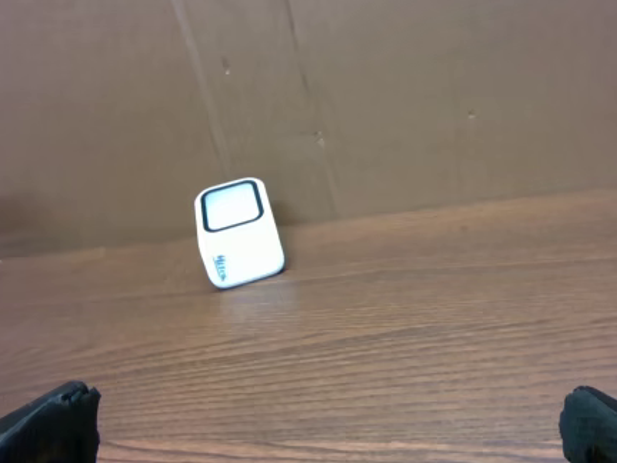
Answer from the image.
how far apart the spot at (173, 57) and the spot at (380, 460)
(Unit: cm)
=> 54.1 cm
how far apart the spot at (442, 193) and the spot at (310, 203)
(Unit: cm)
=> 18.2 cm
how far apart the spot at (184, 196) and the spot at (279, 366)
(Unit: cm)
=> 38.9 cm
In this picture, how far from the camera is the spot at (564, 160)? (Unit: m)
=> 0.541 m
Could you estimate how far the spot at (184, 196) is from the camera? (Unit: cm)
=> 70.9 cm
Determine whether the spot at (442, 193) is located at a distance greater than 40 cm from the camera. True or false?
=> true
